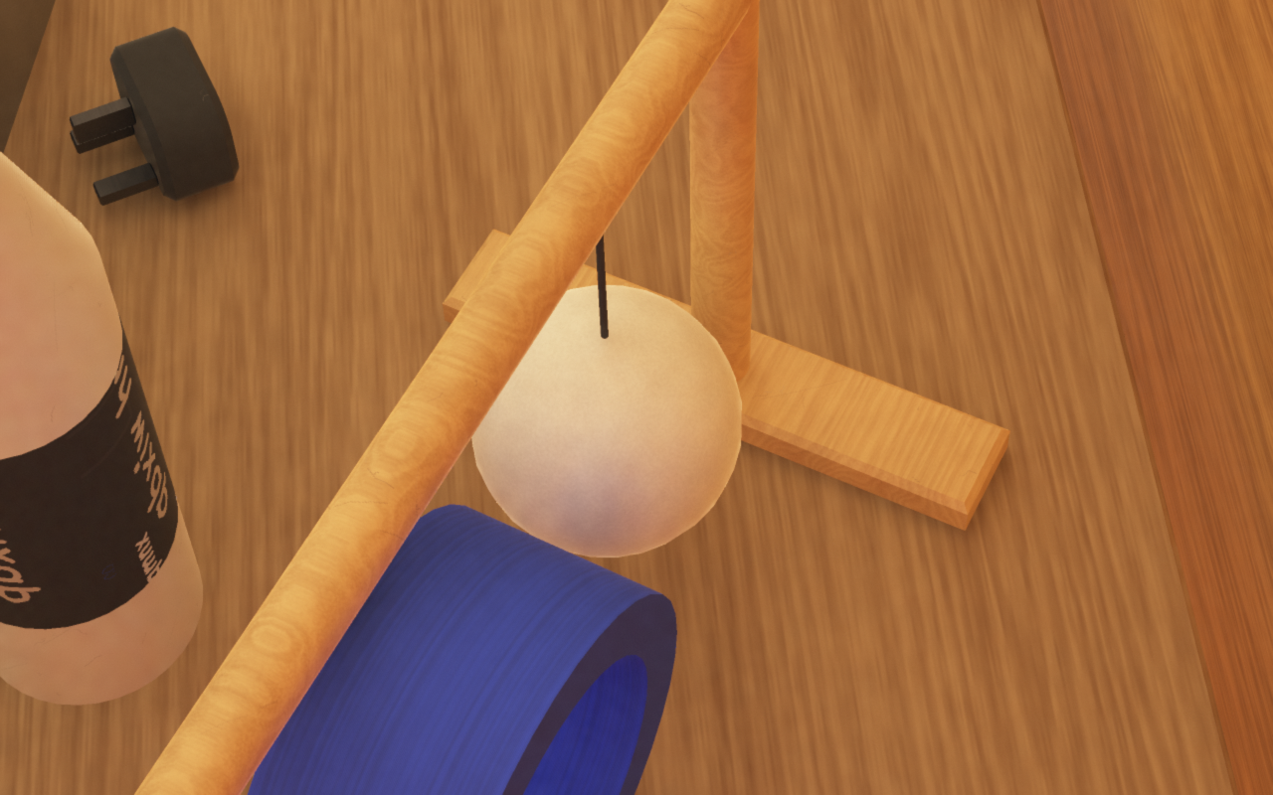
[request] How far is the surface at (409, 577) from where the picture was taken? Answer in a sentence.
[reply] Relative to the camera, the surface at (409, 577) sits at a depth of 0.511 meters.
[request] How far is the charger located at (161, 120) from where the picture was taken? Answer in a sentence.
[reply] Relative to the camera, the charger located at (161, 120) sits at a depth of 0.731 meters.
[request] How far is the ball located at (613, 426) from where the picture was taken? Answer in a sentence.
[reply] Relative to the camera, the ball located at (613, 426) sits at a depth of 0.594 meters.
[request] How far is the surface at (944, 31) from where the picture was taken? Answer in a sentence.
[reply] Relative to the camera, the surface at (944, 31) sits at a depth of 0.791 meters.
